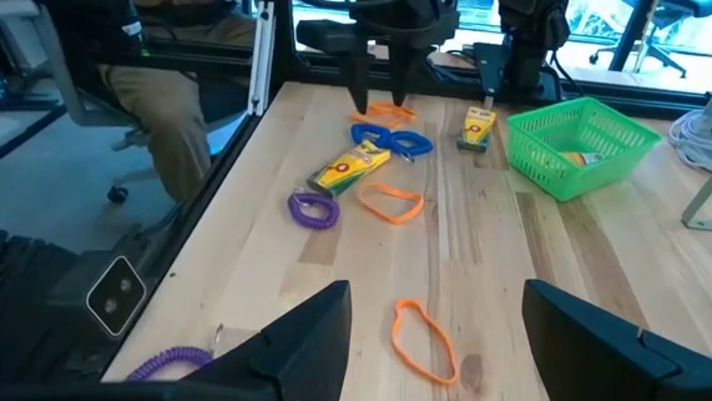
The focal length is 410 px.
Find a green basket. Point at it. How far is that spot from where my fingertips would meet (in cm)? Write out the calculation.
Where the fingertips would meet: pixel (446, 293), depth ≈ 10.9 cm
Green basket: pixel (577, 125), depth ≈ 53.3 cm
Ahead = object depth - fingertip depth = 53.3 - 10.9 = 42.4 cm
Right of the fingertips ≈ 21.6 cm
Down from the fingertips ≈ -14.9 cm
Straight-line distance = √(ahead² + right² + down²) = √(42.4² + 21.6² + (-14.9)²) = 49.9 cm
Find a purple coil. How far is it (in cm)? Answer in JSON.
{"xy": [192, 355], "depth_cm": 27.8}
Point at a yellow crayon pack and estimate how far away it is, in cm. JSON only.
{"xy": [364, 158], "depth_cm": 45.2}
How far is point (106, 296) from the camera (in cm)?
26.2
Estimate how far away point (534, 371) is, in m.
0.295
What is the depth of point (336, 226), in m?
0.388
